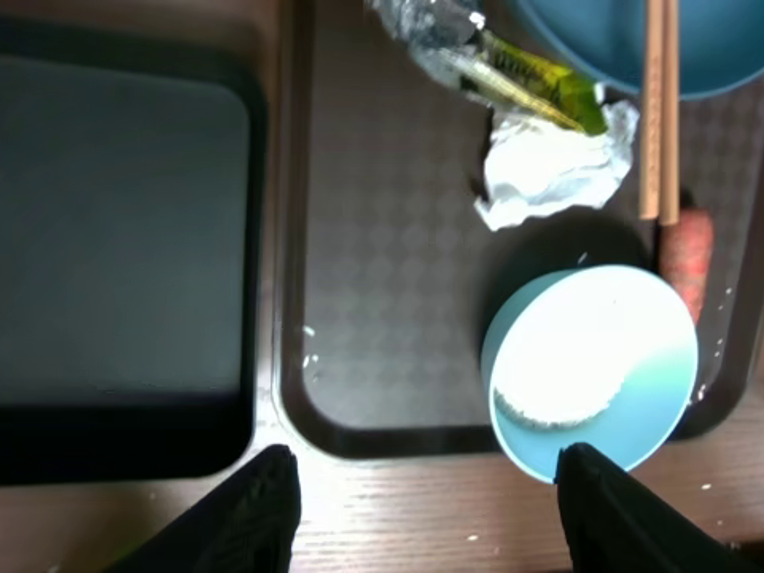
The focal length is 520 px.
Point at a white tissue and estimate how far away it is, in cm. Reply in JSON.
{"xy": [556, 167], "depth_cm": 25.2}
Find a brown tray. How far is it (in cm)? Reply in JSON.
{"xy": [400, 276], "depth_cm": 27.5}
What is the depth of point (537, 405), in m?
0.304
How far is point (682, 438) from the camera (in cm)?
33.3
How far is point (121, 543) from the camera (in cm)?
27.3
